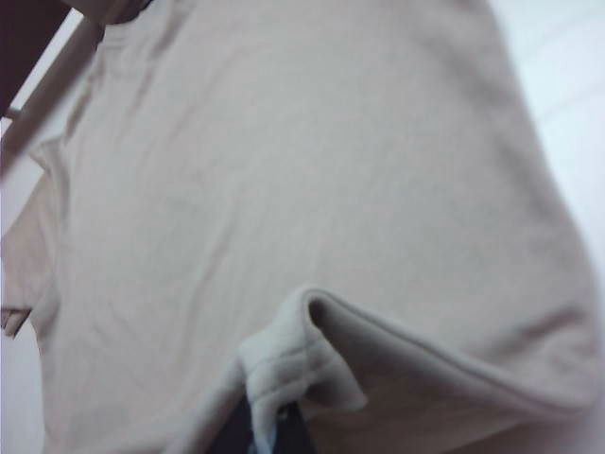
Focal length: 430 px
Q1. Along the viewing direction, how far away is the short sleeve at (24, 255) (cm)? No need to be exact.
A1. 63 cm

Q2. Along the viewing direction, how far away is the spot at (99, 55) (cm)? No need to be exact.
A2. 53 cm

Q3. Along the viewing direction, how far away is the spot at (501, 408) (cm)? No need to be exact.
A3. 17 cm

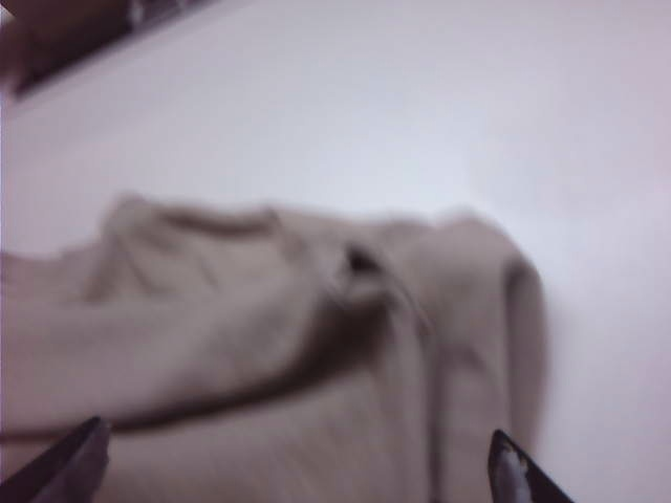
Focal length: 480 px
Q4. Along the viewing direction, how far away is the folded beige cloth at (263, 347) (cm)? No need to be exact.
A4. 16 cm

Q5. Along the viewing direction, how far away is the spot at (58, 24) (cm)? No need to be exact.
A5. 46 cm

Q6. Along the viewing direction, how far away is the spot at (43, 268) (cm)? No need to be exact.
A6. 34 cm

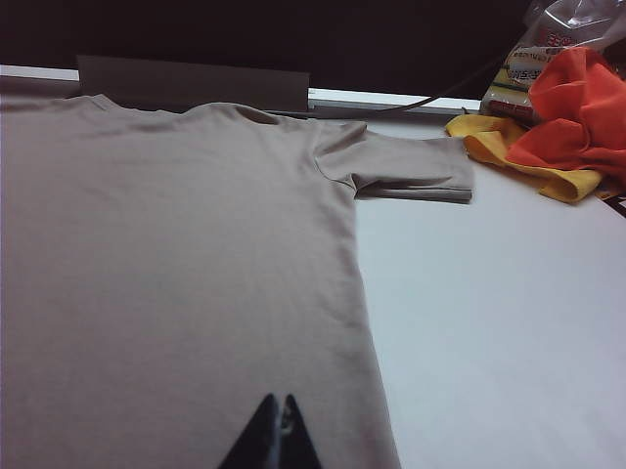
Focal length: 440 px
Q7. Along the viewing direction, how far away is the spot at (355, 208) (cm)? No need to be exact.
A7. 46 cm

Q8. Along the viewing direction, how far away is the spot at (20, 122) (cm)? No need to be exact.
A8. 60 cm

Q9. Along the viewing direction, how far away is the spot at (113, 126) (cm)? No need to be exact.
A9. 60 cm

